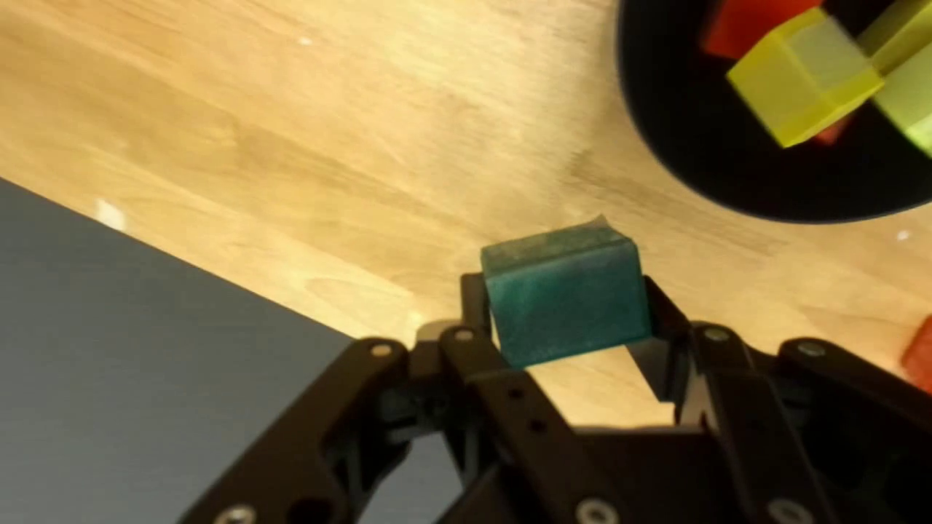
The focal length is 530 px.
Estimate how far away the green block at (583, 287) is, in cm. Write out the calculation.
Physical span ≈ 4.2 cm
Edge pixels: (489, 309), (642, 274)
Span in the image = √((642 − 489)² + (309 − 274)²) = 157 px
Distance from the camera = focal length × physical span / span in the image = 530 × 4.2 / 157 = 14.2 cm
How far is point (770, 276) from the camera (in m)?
0.325
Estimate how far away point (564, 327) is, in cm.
14.5
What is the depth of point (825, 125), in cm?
21.5
